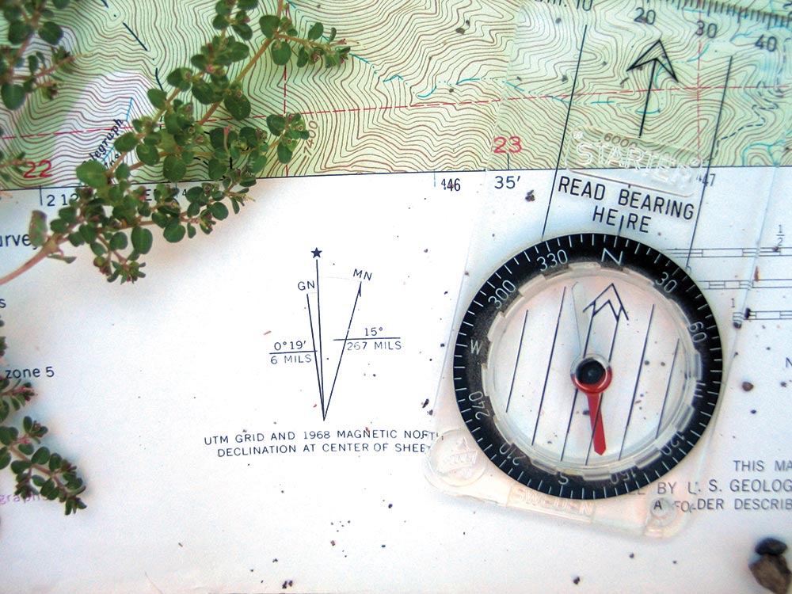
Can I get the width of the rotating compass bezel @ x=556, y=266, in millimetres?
approx. 42 mm
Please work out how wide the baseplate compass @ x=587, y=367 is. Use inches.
approx. 1.7 in
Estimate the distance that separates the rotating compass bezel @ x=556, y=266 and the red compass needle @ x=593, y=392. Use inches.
approx. 0.8 in
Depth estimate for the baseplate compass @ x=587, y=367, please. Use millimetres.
approx. 127 mm
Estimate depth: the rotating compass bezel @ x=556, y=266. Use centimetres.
approx. 12.8 cm
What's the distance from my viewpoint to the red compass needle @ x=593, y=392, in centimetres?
approx. 12.7 cm
